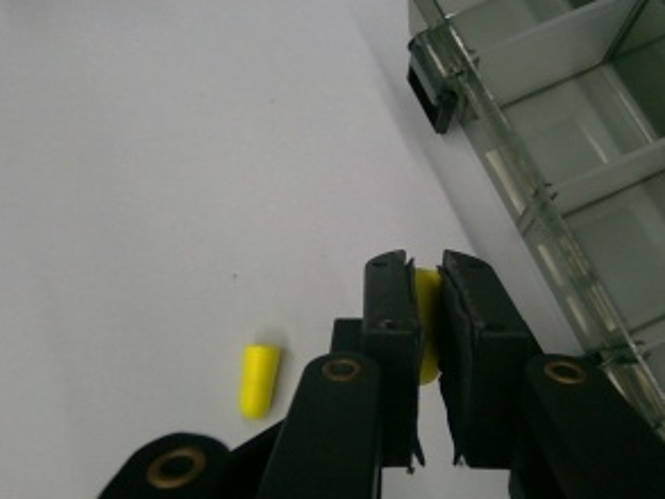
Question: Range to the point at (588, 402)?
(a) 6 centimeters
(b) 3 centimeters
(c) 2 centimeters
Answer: a

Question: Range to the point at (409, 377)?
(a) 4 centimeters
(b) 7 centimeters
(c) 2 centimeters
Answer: b

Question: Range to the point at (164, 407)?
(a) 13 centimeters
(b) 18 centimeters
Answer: b

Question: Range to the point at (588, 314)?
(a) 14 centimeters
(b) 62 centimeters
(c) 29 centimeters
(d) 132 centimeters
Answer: a

